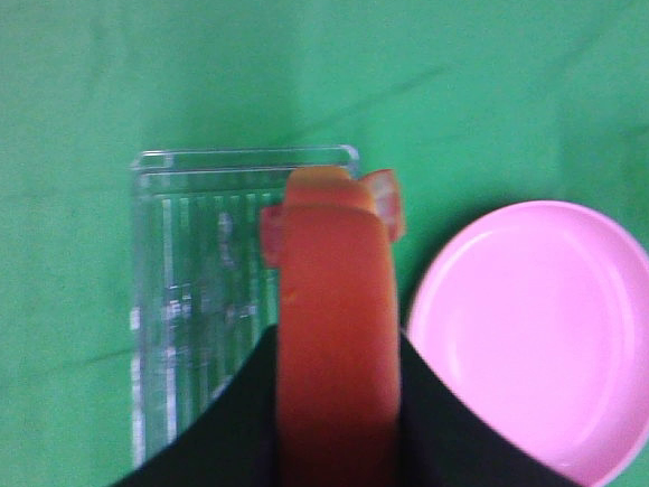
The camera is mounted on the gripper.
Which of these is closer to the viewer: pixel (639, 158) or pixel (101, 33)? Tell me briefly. pixel (101, 33)
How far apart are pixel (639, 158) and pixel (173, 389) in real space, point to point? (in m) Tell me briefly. Roughly 0.402 m in a straight line.
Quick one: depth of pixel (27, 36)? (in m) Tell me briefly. Maybe 0.340 m.
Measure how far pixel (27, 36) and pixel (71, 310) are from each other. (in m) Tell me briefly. roughly 0.171 m
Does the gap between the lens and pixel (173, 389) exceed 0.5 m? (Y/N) N
